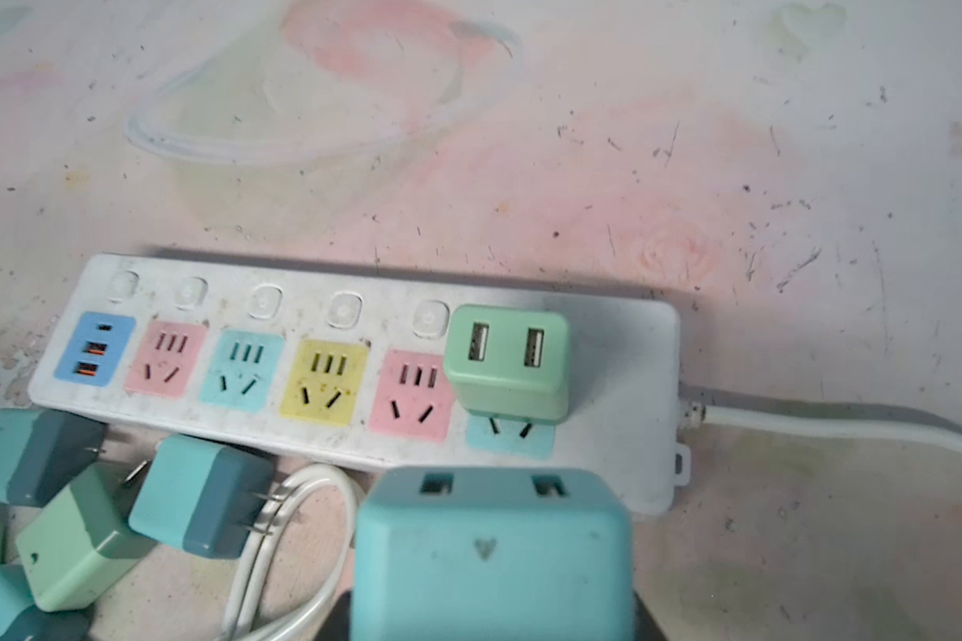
Between the long white power strip at column 182, row 344 and the plug at column 506, row 361, the one that comes first in depth is the plug.
The long white power strip at column 182, row 344 measures seventy-nine millimetres across.
